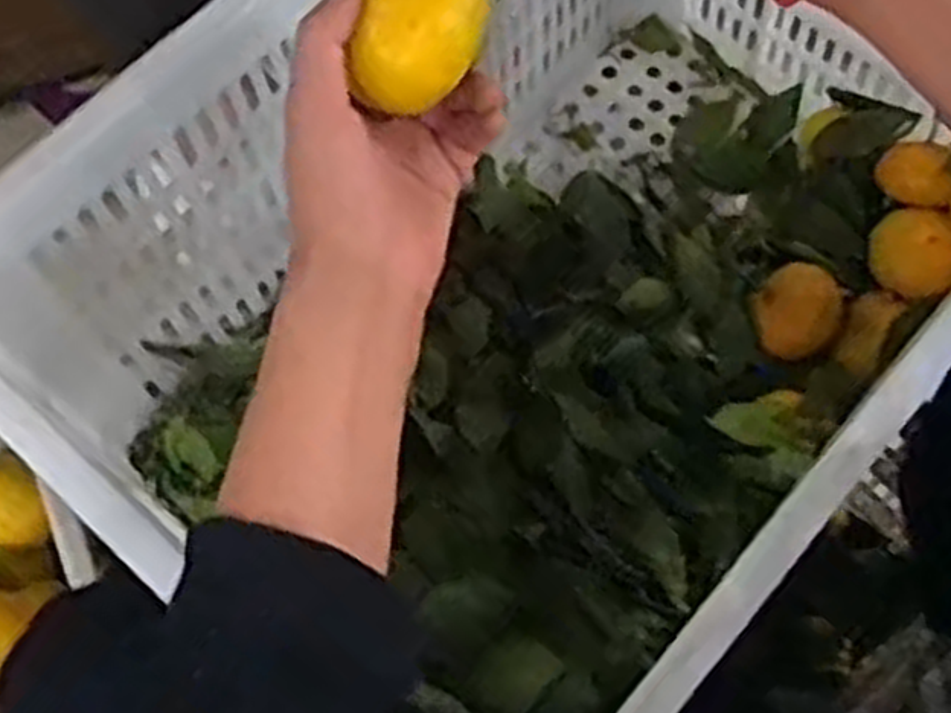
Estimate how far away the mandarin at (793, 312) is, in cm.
74.9
